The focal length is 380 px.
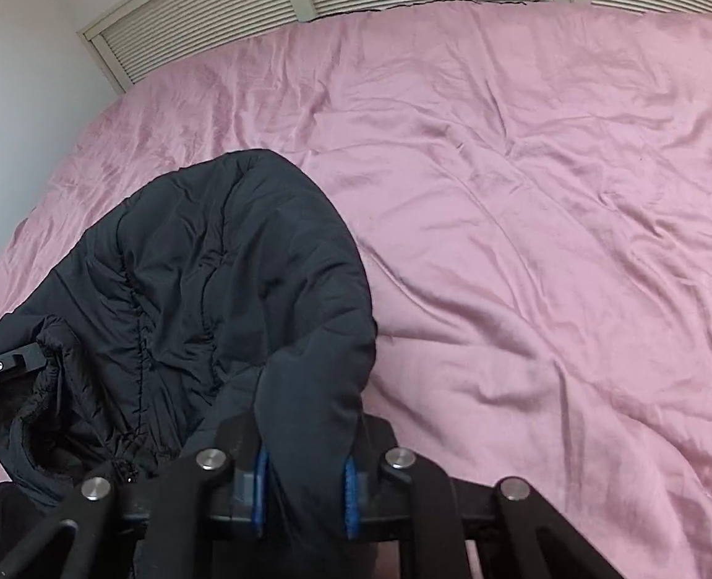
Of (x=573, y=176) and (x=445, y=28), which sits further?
(x=445, y=28)

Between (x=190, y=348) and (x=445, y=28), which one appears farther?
(x=445, y=28)

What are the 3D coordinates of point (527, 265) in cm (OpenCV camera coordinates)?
(13.5, -1.8, 27.6)

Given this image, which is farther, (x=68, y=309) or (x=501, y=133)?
(x=501, y=133)

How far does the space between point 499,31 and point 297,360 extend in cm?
60.4

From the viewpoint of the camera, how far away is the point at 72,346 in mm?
189

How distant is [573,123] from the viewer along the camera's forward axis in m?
0.342

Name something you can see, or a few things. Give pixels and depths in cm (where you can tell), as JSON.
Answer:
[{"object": "wrinkled pink bedspread", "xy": [559, 210], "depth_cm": 29.5}, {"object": "jacket", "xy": [200, 272]}]

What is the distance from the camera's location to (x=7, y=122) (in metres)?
0.685

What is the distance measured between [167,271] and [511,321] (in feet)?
0.718

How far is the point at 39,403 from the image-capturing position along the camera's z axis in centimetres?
17.1

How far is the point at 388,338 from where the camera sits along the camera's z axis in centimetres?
27.5

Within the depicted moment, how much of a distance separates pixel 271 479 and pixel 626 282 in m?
0.291

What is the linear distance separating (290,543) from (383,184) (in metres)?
0.327

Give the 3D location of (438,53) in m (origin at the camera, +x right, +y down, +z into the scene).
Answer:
(0.131, -0.339, 0.469)

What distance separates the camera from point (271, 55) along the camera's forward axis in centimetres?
60.4

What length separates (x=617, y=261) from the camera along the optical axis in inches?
10.07

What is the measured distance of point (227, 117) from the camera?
530 mm
